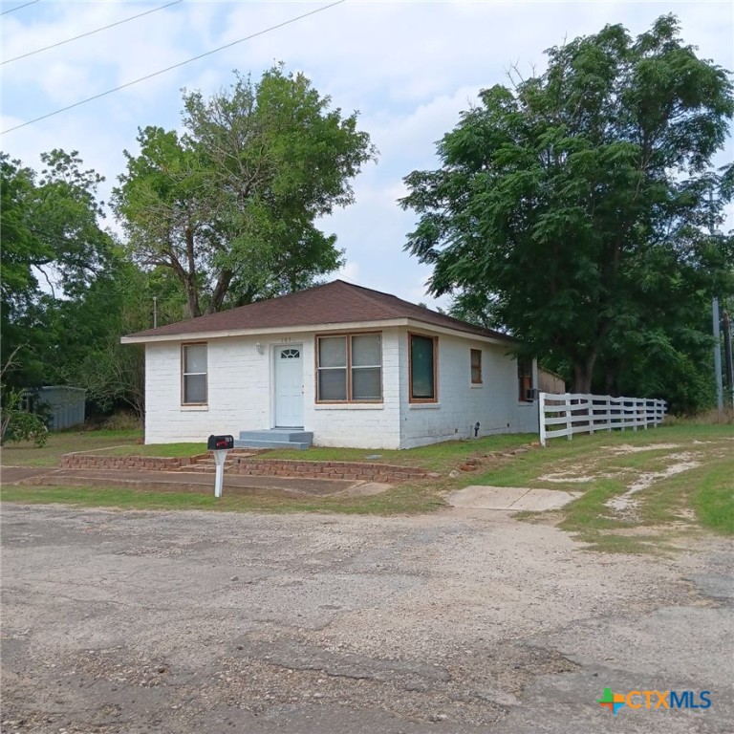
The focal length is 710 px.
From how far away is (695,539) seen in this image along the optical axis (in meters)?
7.65

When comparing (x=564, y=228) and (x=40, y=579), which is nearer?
(x=40, y=579)

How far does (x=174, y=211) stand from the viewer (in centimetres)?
2386

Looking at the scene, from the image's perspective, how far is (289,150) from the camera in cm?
2286

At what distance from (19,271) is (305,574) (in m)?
23.0

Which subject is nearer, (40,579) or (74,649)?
(74,649)

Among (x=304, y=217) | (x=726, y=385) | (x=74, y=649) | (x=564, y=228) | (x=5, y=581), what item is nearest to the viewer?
(x=74, y=649)

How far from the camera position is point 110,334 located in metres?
30.3

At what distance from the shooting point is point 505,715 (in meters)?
3.62

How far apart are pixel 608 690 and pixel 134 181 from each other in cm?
2475

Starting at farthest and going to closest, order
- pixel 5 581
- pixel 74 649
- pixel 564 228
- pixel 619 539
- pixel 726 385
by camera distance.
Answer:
pixel 726 385, pixel 564 228, pixel 619 539, pixel 5 581, pixel 74 649

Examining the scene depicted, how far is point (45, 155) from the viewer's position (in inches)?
1556

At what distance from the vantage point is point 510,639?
468 cm

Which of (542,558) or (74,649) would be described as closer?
(74,649)

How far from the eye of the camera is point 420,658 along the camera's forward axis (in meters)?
4.38

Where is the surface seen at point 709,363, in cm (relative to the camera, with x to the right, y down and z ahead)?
(1664, -16, 3450)

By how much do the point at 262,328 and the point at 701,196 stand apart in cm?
1405

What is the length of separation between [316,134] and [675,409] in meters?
21.0

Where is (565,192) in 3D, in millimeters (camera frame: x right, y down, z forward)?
(5259, -4626, 18844)

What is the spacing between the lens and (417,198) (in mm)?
24141

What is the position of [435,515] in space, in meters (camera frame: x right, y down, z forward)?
(0.92, 1.99, 9.52)

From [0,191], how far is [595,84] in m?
20.1

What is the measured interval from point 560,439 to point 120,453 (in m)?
10.3
